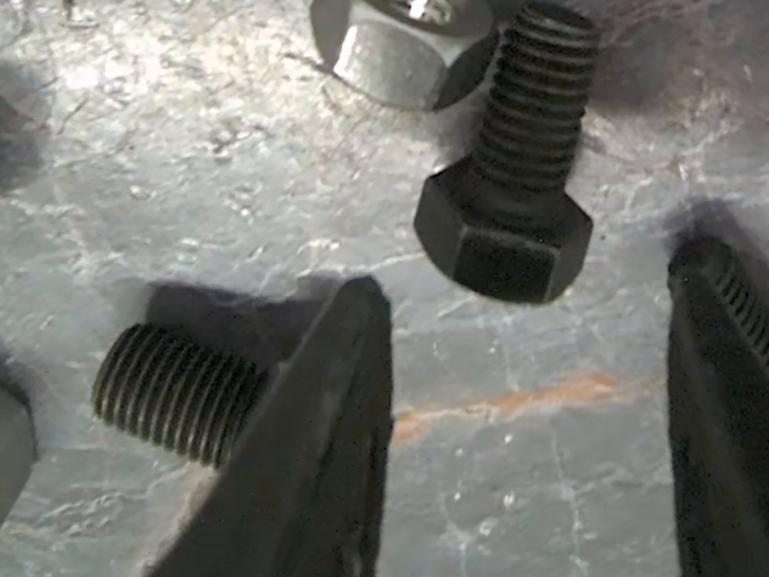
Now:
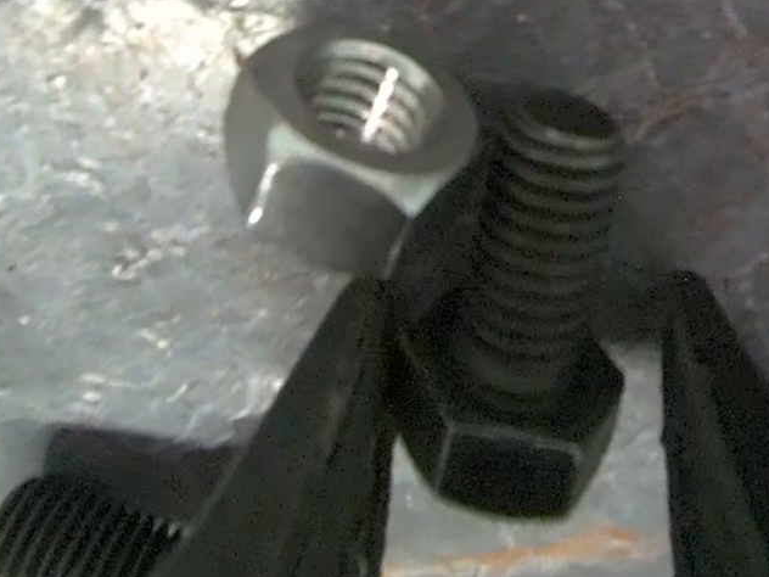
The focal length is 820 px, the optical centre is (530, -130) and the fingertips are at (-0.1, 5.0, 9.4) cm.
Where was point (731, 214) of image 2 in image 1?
[684, 104]
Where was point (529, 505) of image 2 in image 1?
[520, 290]
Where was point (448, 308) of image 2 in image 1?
[465, 160]
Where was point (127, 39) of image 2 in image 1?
out of view
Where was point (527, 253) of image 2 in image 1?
[528, 110]
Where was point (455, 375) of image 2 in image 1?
[471, 199]
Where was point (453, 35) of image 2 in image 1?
out of view
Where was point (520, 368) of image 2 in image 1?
[518, 196]
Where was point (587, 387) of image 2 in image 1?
[568, 214]
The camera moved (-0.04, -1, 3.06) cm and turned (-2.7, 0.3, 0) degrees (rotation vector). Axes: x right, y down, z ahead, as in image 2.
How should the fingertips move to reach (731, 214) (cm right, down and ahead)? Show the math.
Match in image 1: (684, 104)
Lens distortion: small
With the camera's turn undone = (684, 104) rotated by (2.7, -0.3, 0) degrees = (678, 63)
Shift in y = 63 - 214 = -151 px
Pixels from centre = 63 - (-130) = 193 px
Depth = (focal length * move down - pixels from centre * move ahead) / shift = (820 * (-1) - 193 * 3.06) / (-151) = (-820 - 590.58) / (-151) = -1410.58 / (-151) = 9.3 cm
Right of the camera ~ 2.3 cm
Down from the camera ~ 3.7 cm
From the fingertips = (right, down, depth) - fingertips = (2.3, 3.7, 9.3) - (-0.1, 5.0, 9.4) = (2.4, -1.3, -0.1) cm
Between the fingers? maybe
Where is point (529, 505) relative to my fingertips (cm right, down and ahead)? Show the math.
Match in image 1: (520, 290)
Lens distortion: small
With the camera's turn undone = (520, 290) rotated by (2.7, -0.3, 0) degrees = (516, 242)
Shift in y = 242 - 505 = -263 px
Pixels from centre = 242 - (-130) = 372 px
Depth = (focal length * move down - pixels from centre * move ahead) / shift = (820 * (-1) - 372 * 3.06) / (-263) = (-820 - 1138.32) / (-263) = -1958.32 / (-263) = 7.4 cm
Right of the camera ~ 0.0 cm
Down from the camera ~ 5.4 cm
From the fingertips = (right, down, depth) - fingertips = (0.0, 5.4, 7.4) - (-0.1, 5.0, 9.4) = (0.1, 0.4, -2.0) cm
Between the fingers? yes
